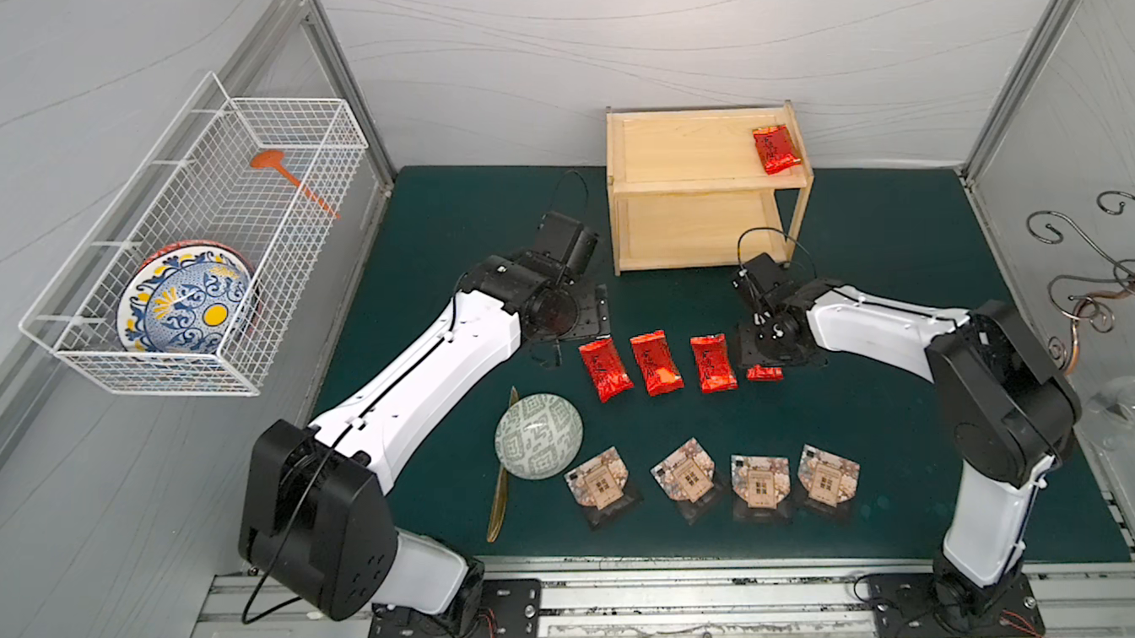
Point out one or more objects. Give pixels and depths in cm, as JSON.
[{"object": "wine glass", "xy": [1122, 411], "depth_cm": 72.1}, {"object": "green patterned bowl", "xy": [537, 437], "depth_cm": 88.3}, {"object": "metal scroll glass holder", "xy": [1121, 229], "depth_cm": 72.9}]
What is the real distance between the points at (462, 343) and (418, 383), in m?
0.051
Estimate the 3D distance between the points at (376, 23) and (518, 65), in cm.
23.3
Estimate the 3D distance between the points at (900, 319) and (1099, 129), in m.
0.585
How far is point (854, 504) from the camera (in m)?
0.828
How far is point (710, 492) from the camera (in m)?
0.840
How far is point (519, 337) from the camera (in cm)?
57.2
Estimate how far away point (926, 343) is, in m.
0.544
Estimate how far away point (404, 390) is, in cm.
48.1
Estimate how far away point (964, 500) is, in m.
0.608
